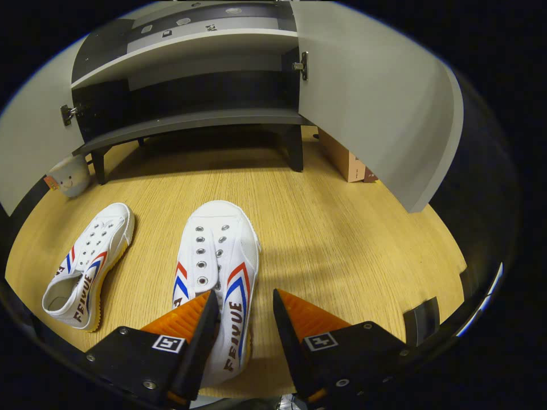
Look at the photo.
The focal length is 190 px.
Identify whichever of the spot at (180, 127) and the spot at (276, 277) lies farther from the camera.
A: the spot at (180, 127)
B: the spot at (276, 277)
A
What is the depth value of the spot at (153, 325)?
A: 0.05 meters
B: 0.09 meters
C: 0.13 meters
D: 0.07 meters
D
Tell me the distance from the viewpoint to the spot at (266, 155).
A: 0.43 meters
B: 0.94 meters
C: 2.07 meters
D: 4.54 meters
A
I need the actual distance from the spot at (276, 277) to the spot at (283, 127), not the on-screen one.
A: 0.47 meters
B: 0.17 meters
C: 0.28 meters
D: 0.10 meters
C
